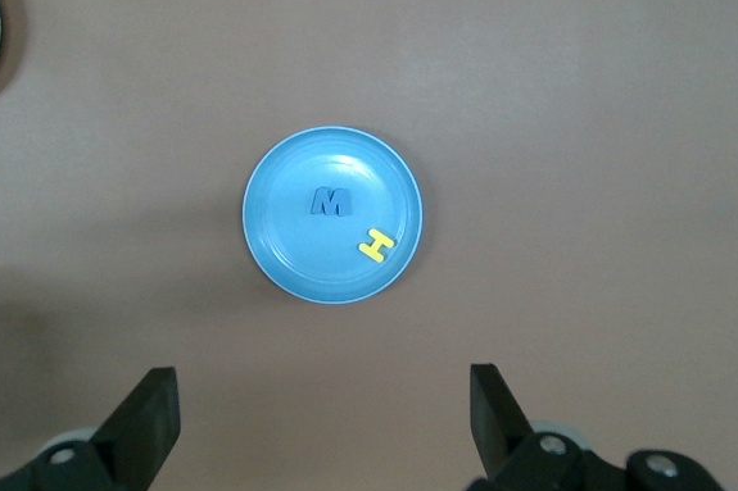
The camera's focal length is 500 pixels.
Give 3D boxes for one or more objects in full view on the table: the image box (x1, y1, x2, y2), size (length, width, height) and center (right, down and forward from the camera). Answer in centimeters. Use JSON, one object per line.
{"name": "blue plate", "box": [243, 127, 422, 304], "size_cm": [19.5, 19.1, 1.8], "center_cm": [-4.0, -3.3, 55.8]}

